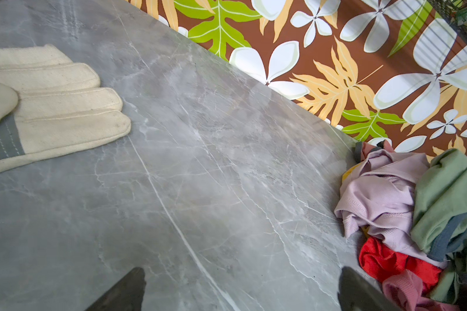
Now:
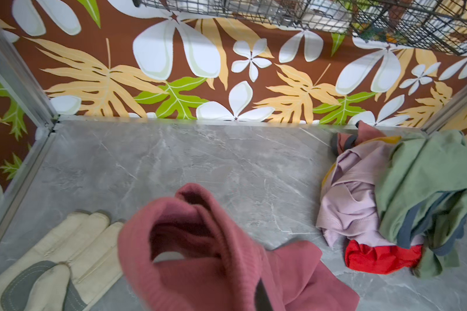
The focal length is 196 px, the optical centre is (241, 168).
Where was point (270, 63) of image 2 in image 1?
[330, 33]
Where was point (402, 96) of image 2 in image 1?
[423, 137]
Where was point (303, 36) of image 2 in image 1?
[374, 18]
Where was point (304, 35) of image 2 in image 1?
[376, 17]
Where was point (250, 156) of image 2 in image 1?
[277, 118]
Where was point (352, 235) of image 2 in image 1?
[381, 227]
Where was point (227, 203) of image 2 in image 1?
[245, 145]
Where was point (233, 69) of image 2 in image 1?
[292, 20]
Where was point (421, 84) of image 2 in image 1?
[445, 132]
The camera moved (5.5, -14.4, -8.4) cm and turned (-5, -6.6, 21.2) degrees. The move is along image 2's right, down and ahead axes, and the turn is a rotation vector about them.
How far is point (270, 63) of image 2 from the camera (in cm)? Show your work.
In image 1: (330, 33)
Lens distortion: small, but non-square pixels can throw off triangulation
Depth by eye: about 47.8 cm
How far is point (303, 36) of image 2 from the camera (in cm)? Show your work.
In image 1: (374, 18)
Lens distortion: small, but non-square pixels can throw off triangulation
Depth by eye: about 44.0 cm
